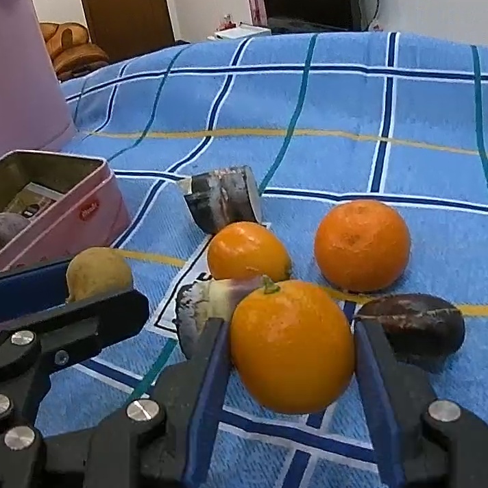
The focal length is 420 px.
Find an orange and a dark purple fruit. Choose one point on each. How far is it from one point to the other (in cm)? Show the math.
Orange: pixel (290, 336), depth: about 10.7 cm
Dark purple fruit: pixel (423, 326), depth: about 14.4 cm
Offset in the image plane: about 4.9 cm
Depth offset = 14.4 - 10.7 = 3.7 cm
Total distance = sqrt(offset in the image plane^2 + depth offset^2) = sqrt(4.9^2 + 3.7^2) = 6.1 cm
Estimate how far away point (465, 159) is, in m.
0.288
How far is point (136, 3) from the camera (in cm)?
377.8
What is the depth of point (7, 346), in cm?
9.4
